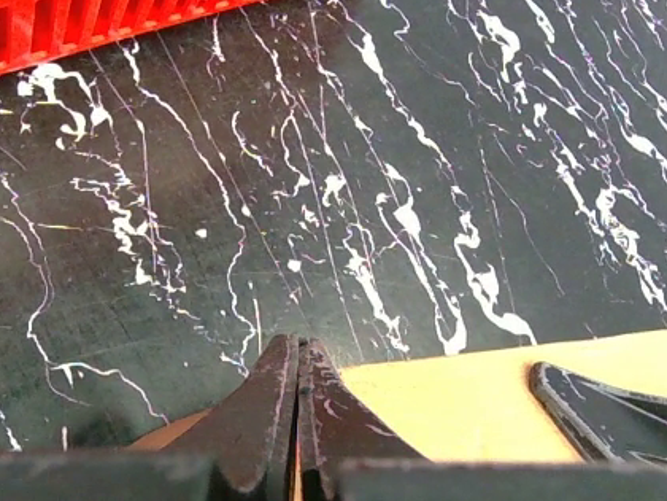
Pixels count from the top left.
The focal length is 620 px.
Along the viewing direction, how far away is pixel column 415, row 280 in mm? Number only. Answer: 342
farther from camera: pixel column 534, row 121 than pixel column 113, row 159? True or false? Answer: true
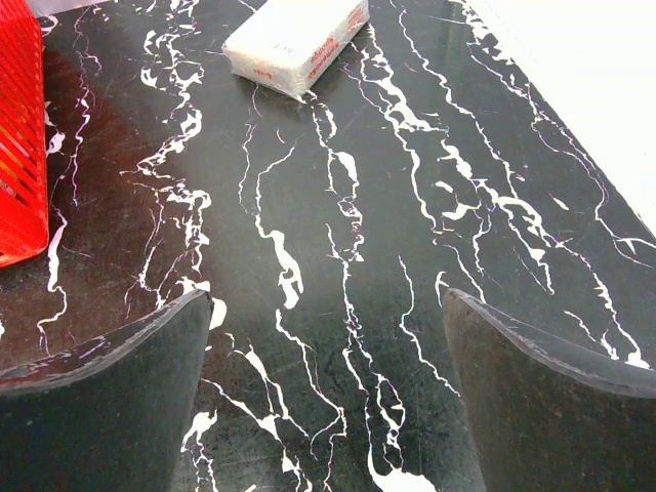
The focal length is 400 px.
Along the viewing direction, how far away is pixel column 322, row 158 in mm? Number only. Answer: 274
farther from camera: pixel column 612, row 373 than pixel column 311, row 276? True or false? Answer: false
